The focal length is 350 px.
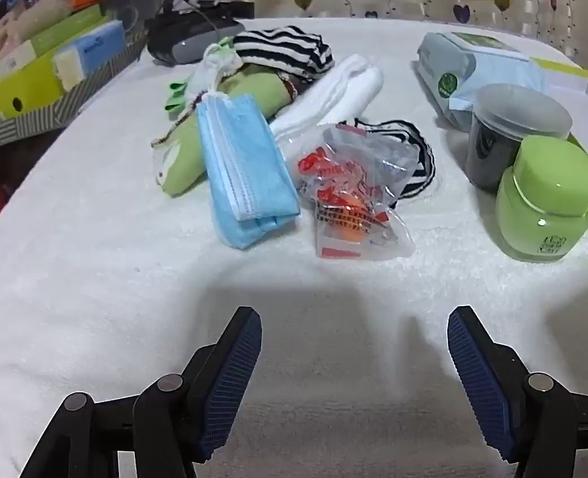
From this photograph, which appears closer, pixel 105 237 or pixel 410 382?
pixel 410 382

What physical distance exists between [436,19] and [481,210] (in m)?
0.694

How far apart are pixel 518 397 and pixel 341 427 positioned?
0.276 feet

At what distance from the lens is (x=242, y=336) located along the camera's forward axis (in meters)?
0.105

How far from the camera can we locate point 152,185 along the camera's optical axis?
252 millimetres

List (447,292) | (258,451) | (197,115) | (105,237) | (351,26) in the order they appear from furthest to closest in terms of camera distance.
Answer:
1. (351,26)
2. (105,237)
3. (197,115)
4. (447,292)
5. (258,451)

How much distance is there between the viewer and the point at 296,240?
0.657 feet

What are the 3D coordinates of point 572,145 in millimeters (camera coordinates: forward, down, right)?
(144, -52, 154)

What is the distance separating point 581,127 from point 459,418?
322 millimetres

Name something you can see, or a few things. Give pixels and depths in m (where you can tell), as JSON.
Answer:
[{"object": "blue face-mask pack", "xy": [247, 171], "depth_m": 0.166}, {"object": "white towel-covered table", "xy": [87, 284], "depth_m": 0.194}, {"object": "green cloth", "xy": [235, 92]}]

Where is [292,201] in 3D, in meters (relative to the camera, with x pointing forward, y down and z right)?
(0.168, -0.018, -0.001)

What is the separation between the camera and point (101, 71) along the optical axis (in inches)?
18.05

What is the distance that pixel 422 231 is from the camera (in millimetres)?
193

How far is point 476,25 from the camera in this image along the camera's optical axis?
0.609 meters

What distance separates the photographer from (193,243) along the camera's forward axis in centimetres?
20.8

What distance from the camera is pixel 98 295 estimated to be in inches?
7.40

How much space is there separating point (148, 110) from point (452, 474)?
40.5cm
